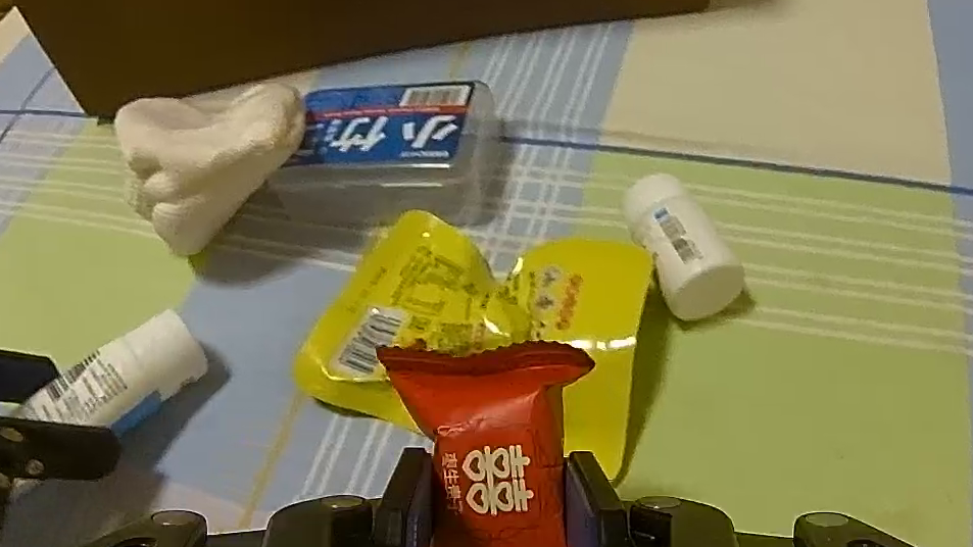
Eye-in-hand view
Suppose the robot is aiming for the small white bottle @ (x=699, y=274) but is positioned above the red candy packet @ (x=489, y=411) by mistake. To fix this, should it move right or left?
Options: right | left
right
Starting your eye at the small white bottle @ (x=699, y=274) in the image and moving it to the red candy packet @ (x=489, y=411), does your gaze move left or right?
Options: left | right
left
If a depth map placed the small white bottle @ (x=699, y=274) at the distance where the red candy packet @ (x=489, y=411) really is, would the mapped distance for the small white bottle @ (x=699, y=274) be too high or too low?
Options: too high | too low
too low
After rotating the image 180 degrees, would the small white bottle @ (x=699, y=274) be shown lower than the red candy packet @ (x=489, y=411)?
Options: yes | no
yes
